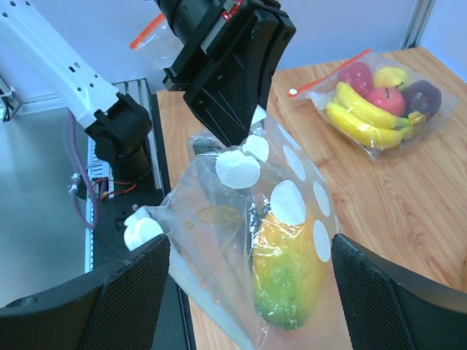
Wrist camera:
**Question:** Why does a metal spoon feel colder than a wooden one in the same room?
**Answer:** Metal conducts heat away from your hand faster than wood does, so it feels colder even at the same temperature.

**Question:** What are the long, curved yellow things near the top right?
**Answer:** They look like bananas.

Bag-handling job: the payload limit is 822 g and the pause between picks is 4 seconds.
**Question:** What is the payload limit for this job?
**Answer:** The payload limit is 822 g.

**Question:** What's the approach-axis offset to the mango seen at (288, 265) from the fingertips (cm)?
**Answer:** 2

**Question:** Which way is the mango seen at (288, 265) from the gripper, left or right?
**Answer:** right

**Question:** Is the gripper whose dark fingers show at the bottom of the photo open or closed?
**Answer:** It is open, with a wide gap between its two fingers.

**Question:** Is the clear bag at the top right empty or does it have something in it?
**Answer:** It is filled with several pieces of fruit or fruit-like items.

